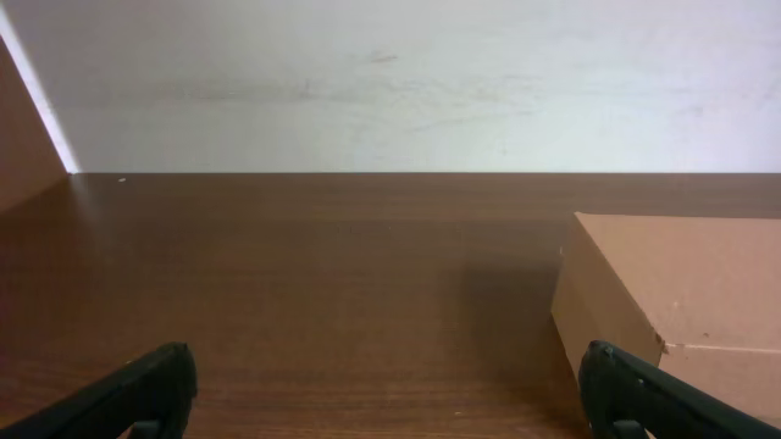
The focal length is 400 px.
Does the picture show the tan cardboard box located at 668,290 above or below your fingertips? above
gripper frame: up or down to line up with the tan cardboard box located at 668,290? down
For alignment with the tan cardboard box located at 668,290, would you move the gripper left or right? right
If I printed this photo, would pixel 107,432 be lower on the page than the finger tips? yes
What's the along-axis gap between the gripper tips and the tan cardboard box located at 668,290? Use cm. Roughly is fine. 10 centimetres
